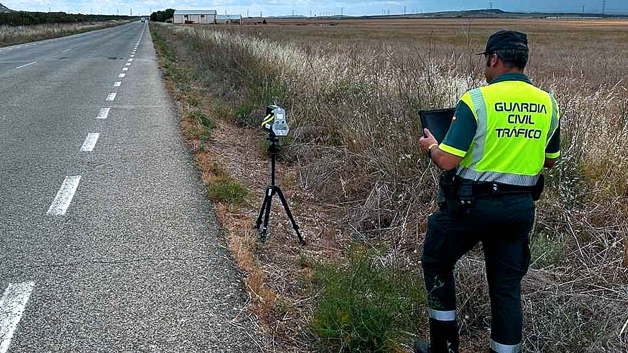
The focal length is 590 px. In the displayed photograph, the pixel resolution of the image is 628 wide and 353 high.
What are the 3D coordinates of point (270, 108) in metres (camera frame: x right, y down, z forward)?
(-0.37, -0.57, 5.02)

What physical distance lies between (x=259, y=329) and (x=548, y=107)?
6.82ft

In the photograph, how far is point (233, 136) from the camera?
982 centimetres

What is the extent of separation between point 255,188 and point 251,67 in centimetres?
713

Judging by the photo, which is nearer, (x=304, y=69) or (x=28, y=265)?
(x=28, y=265)

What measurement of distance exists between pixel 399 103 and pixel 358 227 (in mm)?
2044

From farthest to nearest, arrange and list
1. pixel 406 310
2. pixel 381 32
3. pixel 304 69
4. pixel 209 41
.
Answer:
pixel 381 32, pixel 209 41, pixel 304 69, pixel 406 310

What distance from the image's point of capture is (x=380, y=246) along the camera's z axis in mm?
5031

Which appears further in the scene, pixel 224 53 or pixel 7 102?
pixel 224 53

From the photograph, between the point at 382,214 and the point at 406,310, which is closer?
the point at 406,310

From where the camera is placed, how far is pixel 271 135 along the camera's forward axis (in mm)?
4984

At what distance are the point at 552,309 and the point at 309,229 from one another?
102 inches

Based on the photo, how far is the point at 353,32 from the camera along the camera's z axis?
5953cm

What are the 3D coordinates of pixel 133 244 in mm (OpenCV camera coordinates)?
(-1489, 562, 4902)

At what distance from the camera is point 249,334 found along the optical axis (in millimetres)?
3562

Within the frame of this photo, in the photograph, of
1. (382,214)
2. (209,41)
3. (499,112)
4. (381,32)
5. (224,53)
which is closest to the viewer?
(499,112)

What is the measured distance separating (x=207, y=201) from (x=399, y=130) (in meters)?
2.15

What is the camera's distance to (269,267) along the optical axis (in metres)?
4.65

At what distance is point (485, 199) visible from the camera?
3.01 metres

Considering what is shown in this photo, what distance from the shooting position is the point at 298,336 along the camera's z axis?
3.61 metres

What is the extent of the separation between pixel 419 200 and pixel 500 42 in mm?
2661

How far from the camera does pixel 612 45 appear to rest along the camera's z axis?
1316 inches

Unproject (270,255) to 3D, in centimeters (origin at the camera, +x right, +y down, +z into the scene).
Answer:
(-36, 65, 492)
